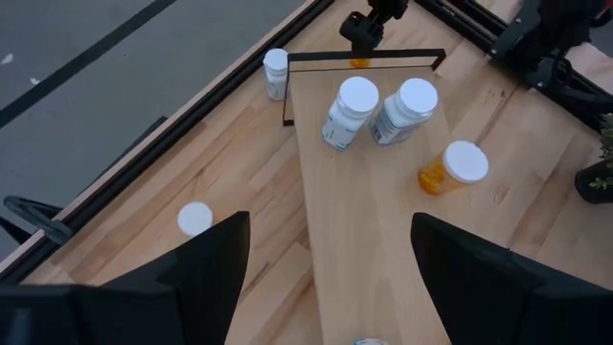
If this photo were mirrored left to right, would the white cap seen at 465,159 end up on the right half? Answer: no
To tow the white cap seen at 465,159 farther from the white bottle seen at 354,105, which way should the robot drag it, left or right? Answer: right
